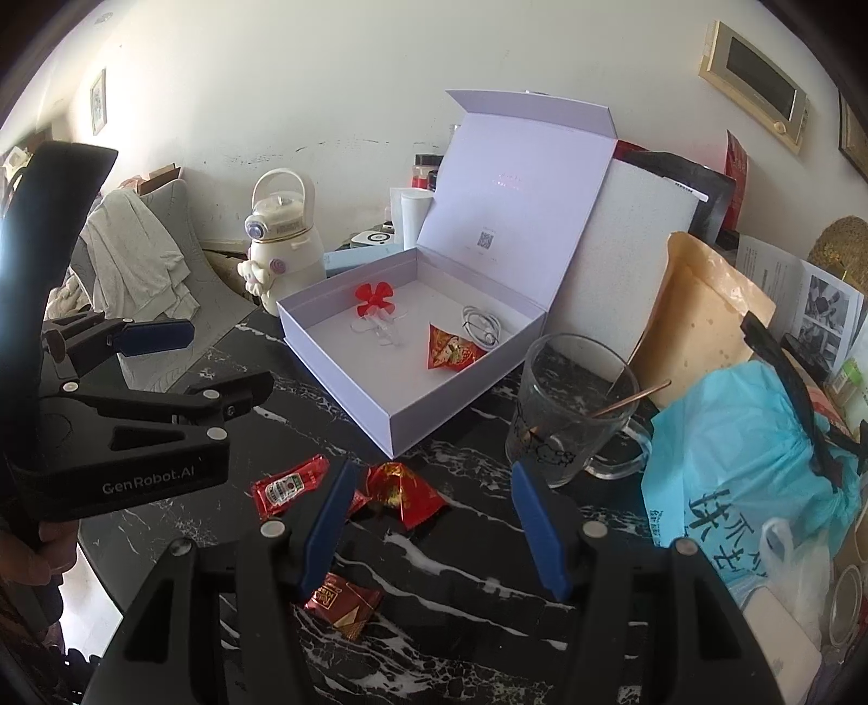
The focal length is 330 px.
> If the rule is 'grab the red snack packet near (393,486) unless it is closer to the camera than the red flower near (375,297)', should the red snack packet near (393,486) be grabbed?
no
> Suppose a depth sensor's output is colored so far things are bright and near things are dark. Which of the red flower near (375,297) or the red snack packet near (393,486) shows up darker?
the red snack packet
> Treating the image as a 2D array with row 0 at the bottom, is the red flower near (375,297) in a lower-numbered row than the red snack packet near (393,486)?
no
